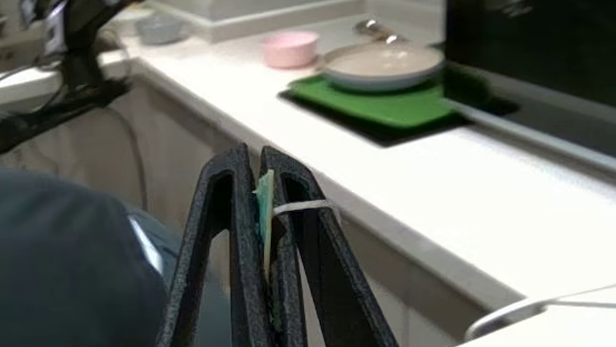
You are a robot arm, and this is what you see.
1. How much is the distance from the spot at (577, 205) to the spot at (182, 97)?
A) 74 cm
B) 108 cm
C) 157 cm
A)
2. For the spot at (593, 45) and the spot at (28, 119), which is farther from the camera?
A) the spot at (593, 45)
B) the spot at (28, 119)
B)
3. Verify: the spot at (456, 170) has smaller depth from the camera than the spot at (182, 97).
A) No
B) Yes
B)
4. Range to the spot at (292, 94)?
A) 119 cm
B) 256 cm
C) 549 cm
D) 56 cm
A)
